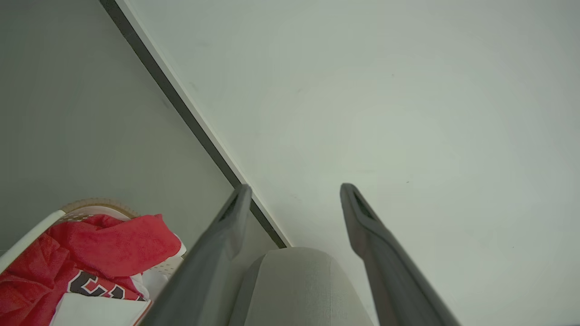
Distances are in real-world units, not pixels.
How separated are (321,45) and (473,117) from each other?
17.86 inches

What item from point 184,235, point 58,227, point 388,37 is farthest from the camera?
point 184,235

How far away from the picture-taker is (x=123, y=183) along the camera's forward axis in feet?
1.610

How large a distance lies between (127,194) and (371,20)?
68.0cm

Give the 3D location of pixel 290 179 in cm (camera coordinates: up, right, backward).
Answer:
(-2.2, 0.1, -79.6)

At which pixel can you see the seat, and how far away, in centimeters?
(294, 285), 60.4 centimeters

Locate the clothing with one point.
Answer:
(108,246)

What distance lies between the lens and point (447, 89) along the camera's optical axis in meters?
0.558

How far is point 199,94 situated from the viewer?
0.651m

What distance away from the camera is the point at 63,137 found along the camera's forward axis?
1.327 feet

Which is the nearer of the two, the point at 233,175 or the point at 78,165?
the point at 78,165

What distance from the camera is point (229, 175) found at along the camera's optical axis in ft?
2.679

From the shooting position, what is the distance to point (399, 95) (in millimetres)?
582

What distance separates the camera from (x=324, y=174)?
0.764 m

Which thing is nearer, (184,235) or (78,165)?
(78,165)

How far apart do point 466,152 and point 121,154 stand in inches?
36.54

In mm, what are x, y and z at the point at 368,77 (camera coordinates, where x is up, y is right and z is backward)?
(246, 200, -566)

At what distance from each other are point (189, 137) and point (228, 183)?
0.218 metres

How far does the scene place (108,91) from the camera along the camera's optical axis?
1.655ft
